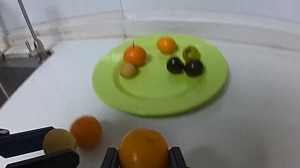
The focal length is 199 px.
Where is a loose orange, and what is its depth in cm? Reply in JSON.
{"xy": [86, 135], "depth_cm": 21.8}
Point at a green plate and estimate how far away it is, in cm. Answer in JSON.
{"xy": [156, 93], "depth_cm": 28.6}
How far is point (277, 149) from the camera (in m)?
0.190
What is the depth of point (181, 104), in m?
0.249
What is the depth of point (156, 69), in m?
0.330
